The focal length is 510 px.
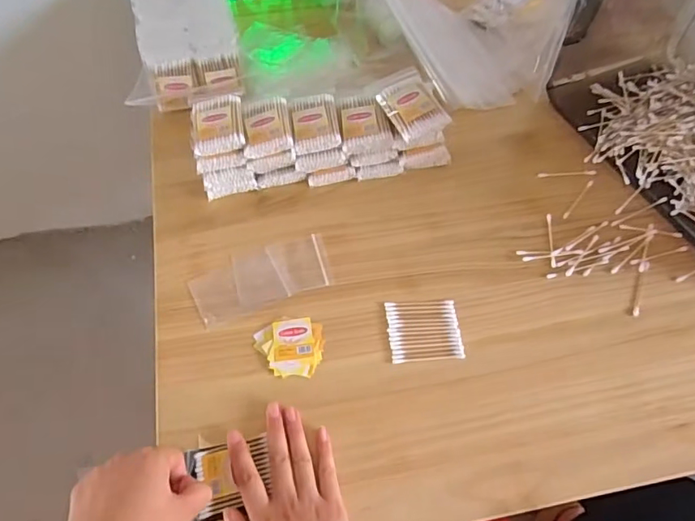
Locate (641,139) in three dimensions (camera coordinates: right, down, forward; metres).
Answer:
(0.352, -0.144, 0.624)

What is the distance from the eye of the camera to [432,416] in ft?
1.583

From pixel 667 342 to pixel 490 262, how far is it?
0.627 feet

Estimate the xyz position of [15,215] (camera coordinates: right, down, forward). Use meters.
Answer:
(-0.996, -0.135, 1.543)

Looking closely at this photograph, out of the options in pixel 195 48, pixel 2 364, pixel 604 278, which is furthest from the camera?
pixel 2 364

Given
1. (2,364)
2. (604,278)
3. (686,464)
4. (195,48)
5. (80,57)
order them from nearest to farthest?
(686,464), (604,278), (195,48), (2,364), (80,57)

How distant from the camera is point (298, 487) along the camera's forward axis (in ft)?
1.423

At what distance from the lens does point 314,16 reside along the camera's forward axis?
0.862 metres

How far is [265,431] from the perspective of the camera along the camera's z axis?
0.472 meters

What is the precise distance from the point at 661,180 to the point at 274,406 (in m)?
0.514

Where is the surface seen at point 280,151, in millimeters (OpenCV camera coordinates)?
(-76, -123, 585)

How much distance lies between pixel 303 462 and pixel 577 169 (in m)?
0.467

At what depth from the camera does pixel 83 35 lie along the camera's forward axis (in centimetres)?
145.7

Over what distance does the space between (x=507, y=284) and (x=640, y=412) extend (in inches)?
6.83

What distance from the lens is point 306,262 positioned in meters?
0.569

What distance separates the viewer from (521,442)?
0.460 m

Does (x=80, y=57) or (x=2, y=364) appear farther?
(x=80, y=57)

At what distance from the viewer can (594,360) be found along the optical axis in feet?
1.679

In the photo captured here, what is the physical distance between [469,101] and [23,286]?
101.2 centimetres

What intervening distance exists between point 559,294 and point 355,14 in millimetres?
471

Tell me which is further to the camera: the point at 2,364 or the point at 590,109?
the point at 2,364

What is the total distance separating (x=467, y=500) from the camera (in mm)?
448
